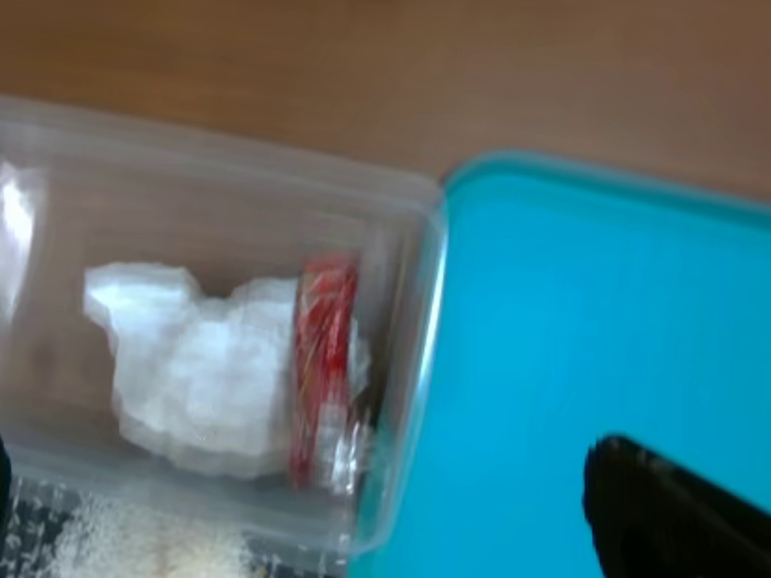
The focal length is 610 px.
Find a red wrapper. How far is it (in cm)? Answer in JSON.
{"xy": [328, 273], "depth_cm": 37.7}
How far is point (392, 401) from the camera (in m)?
0.323
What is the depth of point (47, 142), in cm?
37.9
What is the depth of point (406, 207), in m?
0.331
